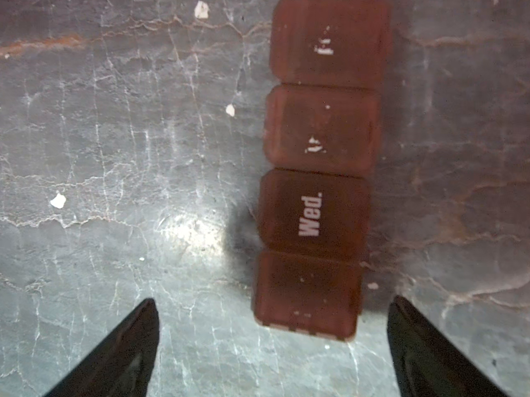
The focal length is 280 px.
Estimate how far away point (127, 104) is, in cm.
13.5
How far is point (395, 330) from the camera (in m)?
0.091
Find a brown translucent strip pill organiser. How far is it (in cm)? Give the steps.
Position in the image: (331, 32)
Opposite edges: (268, 159), (371, 169)
Apparent size = √((371 − 268)² + (169 − 159)²) = 103 px
Physical size ≈ 3.7 cm
Distance = focal length × physical size / apparent size = 280 × 3.7 / 103 = 10.1 cm
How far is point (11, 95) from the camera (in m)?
0.145
